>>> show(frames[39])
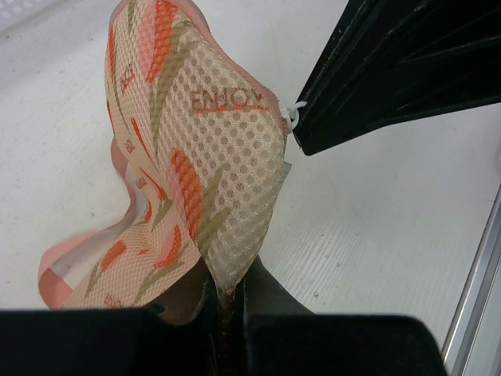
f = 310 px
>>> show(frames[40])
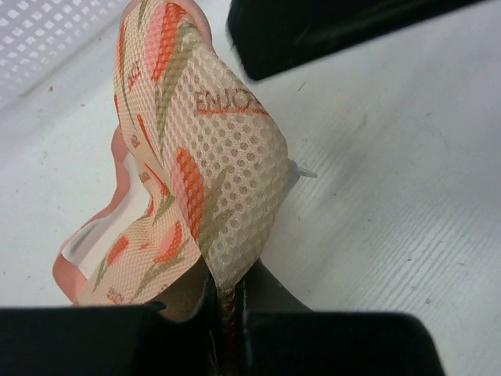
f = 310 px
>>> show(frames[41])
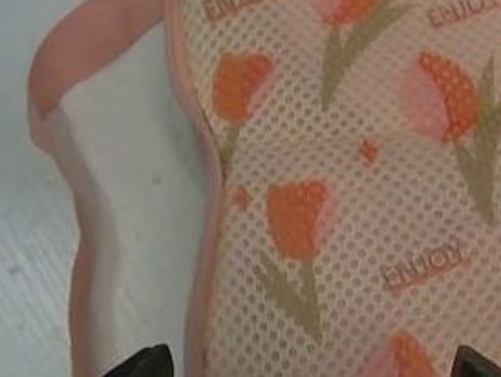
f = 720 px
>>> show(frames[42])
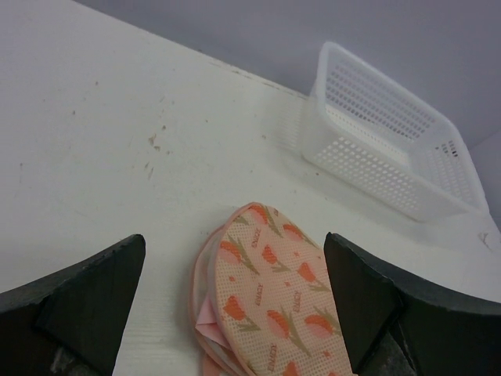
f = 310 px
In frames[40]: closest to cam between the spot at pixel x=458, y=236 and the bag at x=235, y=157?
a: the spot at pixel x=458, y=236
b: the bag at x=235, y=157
b
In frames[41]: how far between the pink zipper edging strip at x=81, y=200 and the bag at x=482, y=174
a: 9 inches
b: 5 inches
b
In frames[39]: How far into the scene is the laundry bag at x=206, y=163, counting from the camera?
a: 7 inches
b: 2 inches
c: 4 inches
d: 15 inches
c
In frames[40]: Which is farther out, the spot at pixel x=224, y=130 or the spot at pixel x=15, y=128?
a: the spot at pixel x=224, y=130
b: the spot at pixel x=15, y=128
b
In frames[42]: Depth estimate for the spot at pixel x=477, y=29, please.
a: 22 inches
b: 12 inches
a
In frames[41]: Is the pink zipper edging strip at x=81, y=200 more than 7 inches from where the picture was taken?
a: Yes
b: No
a
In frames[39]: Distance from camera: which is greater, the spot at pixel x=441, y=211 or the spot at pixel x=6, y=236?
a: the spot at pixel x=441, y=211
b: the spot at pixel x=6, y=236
a
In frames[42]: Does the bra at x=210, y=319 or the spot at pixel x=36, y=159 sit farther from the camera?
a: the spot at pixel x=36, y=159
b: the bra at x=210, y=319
a
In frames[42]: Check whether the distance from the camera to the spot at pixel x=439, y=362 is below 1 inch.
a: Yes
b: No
b
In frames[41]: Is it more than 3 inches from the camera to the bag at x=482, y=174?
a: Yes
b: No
a
